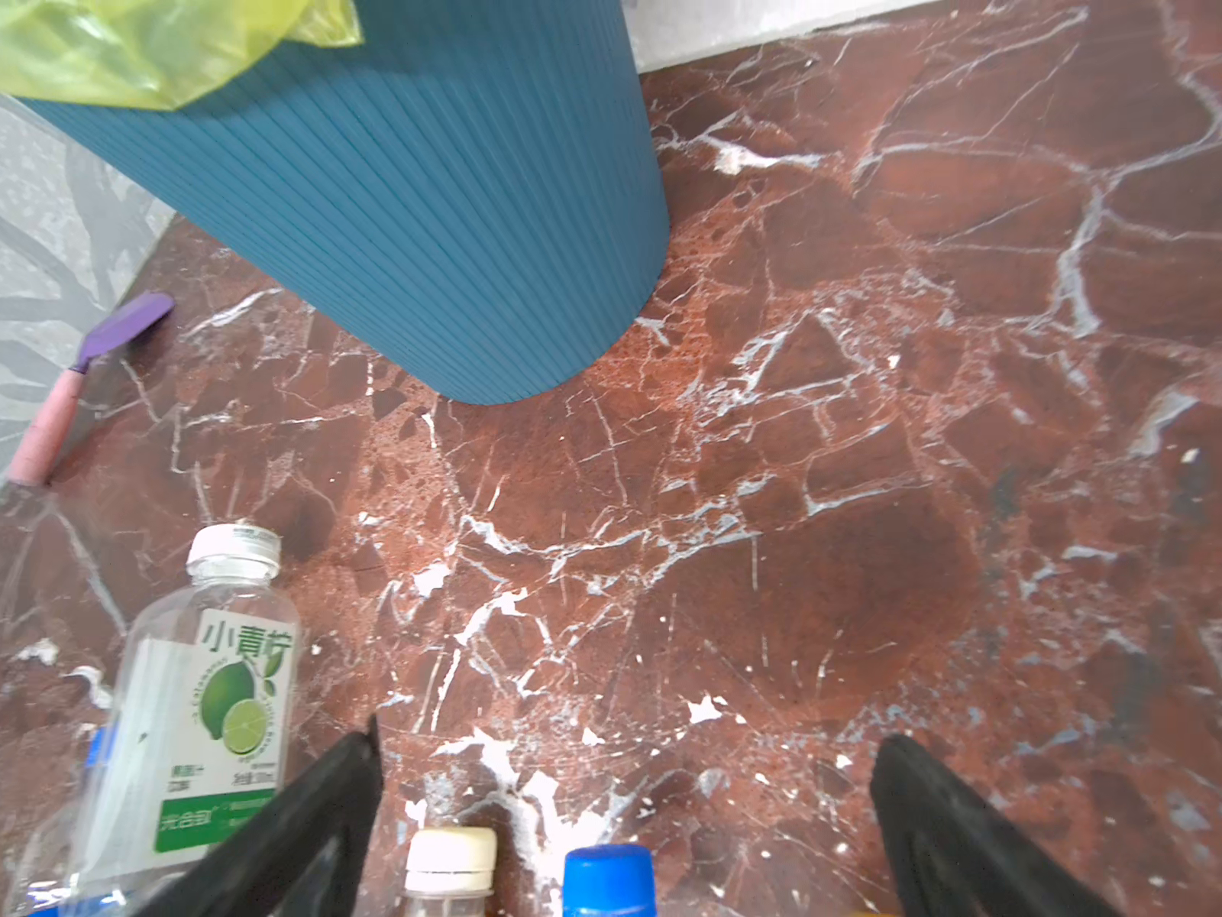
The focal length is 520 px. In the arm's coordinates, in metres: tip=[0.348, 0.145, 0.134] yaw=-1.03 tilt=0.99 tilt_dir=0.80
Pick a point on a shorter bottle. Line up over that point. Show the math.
Shorter bottle: at (452, 854)
Going straight down, the gripper lands at: (731, 751)
Error right in the picture ≈ -0.102 m
Error up in the picture ≈ -0.031 m
Picture right, in the arm's axes = (cos(yaw), sin(yaw)) = (cos(-1.03), sin(-1.03)) = (0.515, -0.857)
Picture up, in the arm's axes = (-sin(yaw), cos(yaw)) = (0.857, 0.515)
Move = error right × picture right + error up × picture up = -0.102 × (0.515, -0.857) + (-0.031) × (0.857, 0.515) = (-0.079, 0.071) m
New position = tip + move = (0.348, 0.145) + (-0.079, 0.071) = (0.269, 0.216) m
Distance to move = √((-0.079)² + 0.071²) = 0.106 m
Lined up before moving (within 0.02 m)? 0.106 ≥ 0.02, so no
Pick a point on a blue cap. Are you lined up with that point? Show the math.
Blue cap: at (605, 873)
Going straight down, the gripper lands at: (731, 751)
Error right in the picture ≈ -0.036 m
Error up in the picture ≈ -0.031 m
Picture right, in the arm's axes = (cos(yaw), sin(yaw)) = (cos(-1.03), sin(-1.03)) = (0.515, -0.857)
Picture up, in the arm's axes = (-sin(yaw), cos(yaw)) = (0.857, 0.515)
Move = error right × picture right + error up × picture up = -0.036 × (0.515, -0.857) + (-0.031) × (0.857, 0.515) = (-0.045, 0.015) m
New position = tip + move = (0.348, 0.145) + (-0.045, 0.015) = (0.303, 0.160) m
Distance to move = √((-0.045)² + 0.015²) = 0.047 m
Lined up (within 0.02 m)? 0.047 ≥ 0.02, so no
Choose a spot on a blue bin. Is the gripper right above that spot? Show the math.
Blue bin: at (427, 173)
Going straight down, the gripper lands at: (731, 751)
Error right in the picture ≈ -0.064 m
Error up in the picture ≈ 0.168 m
Picture right, in the arm's axes = (cos(yaw), sin(yaw)) = (cos(-1.03), sin(-1.03)) = (0.515, -0.857)
Picture up, in the arm's axes = (-sin(yaw), cos(yaw)) = (0.857, 0.515)
Move = error right × picture right + error up × picture up = -0.064 × (0.515, -0.857) + 0.168 × (0.857, 0.515) = (0.111, 0.141) m
New position = tip + move = (0.348, 0.145) + (0.111, 0.141) = (0.459, 0.286) m
Distance to move = √(0.111² + 0.141²) = 0.179 m
Lined up (within 0.02 m)? 0.179 ≥ 0.02, so no
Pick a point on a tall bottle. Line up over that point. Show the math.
Tall bottle: at (188, 775)
Going straight down, the gripper lands at: (731, 751)
Error right in the picture ≈ -0.227 m
Error up in the picture ≈ -0.007 m
Picture right, in the arm's axes = (cos(yaw), sin(yaw)) = (cos(-1.03), sin(-1.03)) = (0.515, -0.857)
Picture up, in the arm's axes = (-sin(yaw), cos(yaw)) = (0.857, 0.515)
Move = error right × picture right + error up × picture up = -0.227 × (0.515, -0.857) + (-0.007) × (0.857, 0.515) = (-0.123, 0.191) m
New position = tip + move = (0.348, 0.145) + (-0.123, 0.191) = (0.225, 0.336) m
Distance to move = √((-0.123)² + 0.191²) = 0.227 m
Lined up before moving (within 0.02 m)? 0.227 ≥ 0.02, so no
